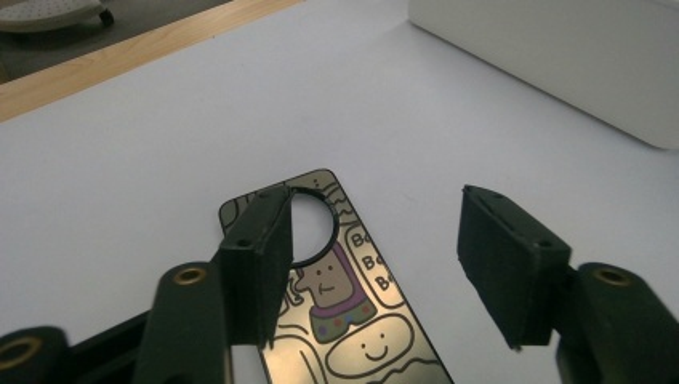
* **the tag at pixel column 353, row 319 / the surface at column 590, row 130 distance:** 0.24 meters
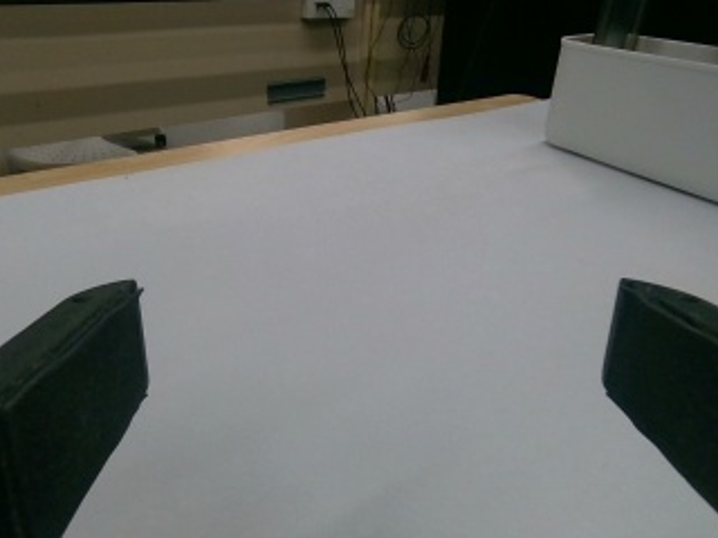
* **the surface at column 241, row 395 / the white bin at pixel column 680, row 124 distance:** 0.39 meters
